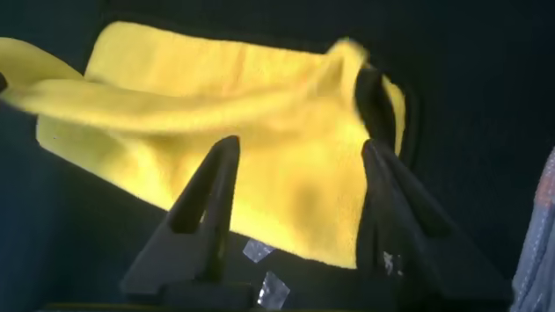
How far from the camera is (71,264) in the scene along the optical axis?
0.267 meters

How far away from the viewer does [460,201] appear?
168 mm

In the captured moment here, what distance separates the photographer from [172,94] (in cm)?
21.4

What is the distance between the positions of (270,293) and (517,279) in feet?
0.489

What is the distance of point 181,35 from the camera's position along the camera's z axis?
0.231 m

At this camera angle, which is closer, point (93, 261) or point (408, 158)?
point (408, 158)

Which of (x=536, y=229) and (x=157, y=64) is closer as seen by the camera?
(x=536, y=229)

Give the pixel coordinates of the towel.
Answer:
(217,95)

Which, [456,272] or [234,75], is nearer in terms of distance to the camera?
[456,272]

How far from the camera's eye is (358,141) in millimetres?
167

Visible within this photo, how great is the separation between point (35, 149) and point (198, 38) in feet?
0.685

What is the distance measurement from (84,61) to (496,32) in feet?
1.053

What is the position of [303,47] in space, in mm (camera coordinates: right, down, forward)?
(18, -75, 198)

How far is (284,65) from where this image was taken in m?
0.188

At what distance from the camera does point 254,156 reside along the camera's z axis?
18.2 cm

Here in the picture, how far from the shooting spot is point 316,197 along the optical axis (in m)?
0.166

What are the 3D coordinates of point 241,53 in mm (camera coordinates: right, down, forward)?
(-25, -71, 199)

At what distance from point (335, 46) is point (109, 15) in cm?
20.6
